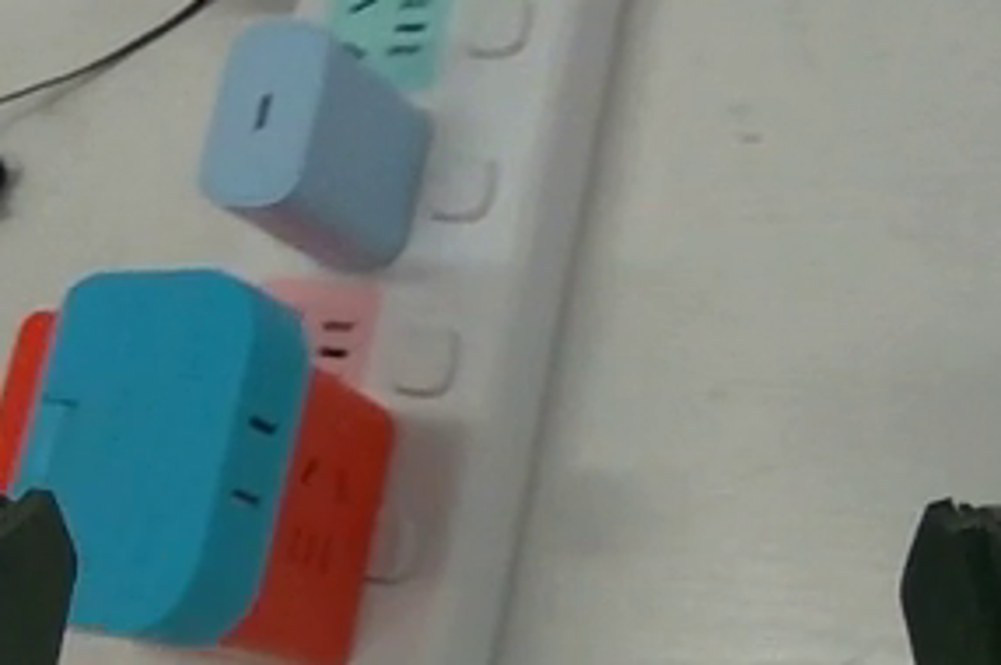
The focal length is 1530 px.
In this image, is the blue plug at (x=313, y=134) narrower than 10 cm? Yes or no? yes
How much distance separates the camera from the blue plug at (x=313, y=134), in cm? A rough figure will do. 32
